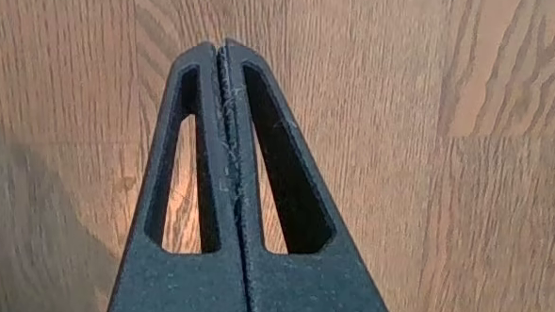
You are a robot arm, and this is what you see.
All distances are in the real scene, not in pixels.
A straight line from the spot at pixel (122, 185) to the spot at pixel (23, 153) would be 90 mm long.
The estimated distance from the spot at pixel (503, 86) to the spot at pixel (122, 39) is 311 mm.
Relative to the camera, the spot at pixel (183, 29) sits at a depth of 474 mm.
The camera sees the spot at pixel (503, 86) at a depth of 526 mm.
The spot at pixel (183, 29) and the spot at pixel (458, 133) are 244 mm apart.
